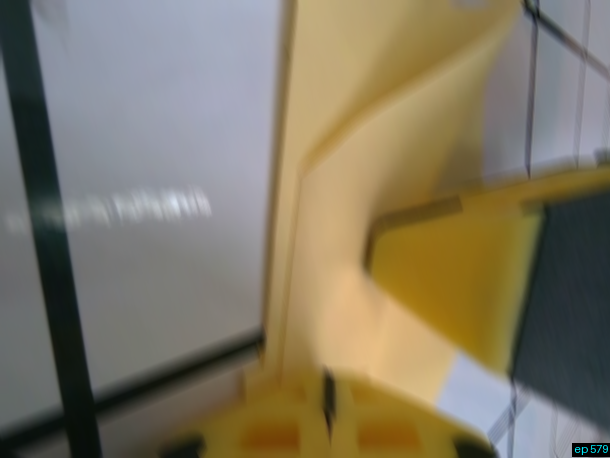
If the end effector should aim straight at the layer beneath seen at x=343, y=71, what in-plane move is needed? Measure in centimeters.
right 0.3; up 6.7

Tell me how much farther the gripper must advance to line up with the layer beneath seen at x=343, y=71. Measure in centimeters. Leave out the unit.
3.0

